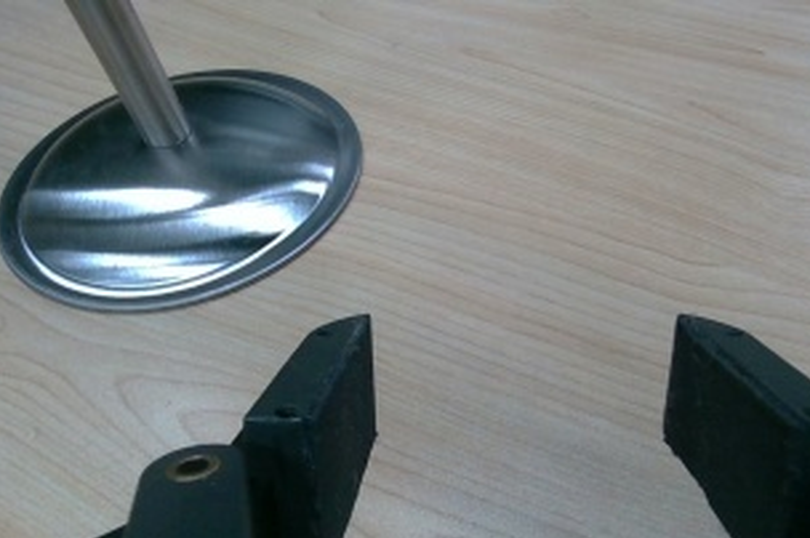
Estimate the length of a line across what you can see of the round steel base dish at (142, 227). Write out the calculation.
True span ≈ 14.4 cm
Opposite edges: (1, 249), (359, 134)
Span in pixels = sqrt((359 - 1)^2 + (249 - 134)^2) = 376 px
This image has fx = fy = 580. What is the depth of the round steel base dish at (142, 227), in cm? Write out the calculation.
Distance = focal length * true span / span in pixels = 580 * 14.4 / 376 = 22.2 cm
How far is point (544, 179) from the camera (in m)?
0.238
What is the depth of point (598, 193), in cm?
23.4
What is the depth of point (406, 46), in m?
0.300
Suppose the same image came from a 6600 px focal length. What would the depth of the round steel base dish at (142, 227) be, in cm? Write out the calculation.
Distance = focal length * true span / span in pixels = 6600 * 14.4 / 376 = 252.8 cm
